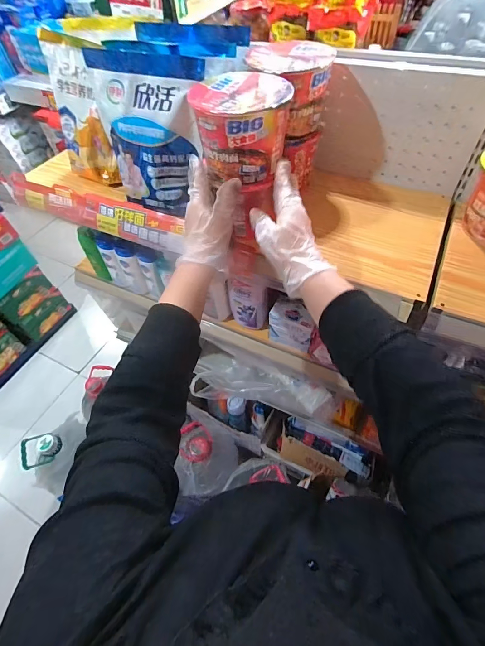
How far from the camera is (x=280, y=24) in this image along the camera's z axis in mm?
638

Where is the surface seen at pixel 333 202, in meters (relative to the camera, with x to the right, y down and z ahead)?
(0.177, -0.233, 0.656)

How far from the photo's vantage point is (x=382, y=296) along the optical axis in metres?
0.518

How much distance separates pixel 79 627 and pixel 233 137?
1.673ft

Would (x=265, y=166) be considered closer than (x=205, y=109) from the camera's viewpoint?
No

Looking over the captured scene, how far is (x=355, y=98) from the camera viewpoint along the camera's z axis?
60.5cm

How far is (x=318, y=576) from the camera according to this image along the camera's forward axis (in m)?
0.279

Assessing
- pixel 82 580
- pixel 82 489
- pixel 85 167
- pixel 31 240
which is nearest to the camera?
pixel 82 580

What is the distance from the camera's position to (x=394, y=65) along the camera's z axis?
553 mm

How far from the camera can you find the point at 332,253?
573 millimetres

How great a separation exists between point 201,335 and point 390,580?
30.42 inches

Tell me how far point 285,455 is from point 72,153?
1.065 m

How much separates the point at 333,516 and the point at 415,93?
65.1 cm

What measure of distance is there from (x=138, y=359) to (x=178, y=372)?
5.8cm

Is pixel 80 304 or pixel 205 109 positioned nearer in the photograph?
pixel 205 109

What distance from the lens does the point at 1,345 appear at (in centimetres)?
172.2

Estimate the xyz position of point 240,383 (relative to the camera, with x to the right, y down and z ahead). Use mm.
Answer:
(-7, 162, 912)

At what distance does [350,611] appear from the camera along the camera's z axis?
0.769 feet

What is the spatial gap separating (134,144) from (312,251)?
384 mm

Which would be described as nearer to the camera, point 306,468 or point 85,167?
point 85,167

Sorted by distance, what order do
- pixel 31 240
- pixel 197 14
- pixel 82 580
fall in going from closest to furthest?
1. pixel 82 580
2. pixel 197 14
3. pixel 31 240

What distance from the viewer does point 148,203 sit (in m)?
0.650

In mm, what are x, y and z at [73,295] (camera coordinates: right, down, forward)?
(-1039, -172, 2083)
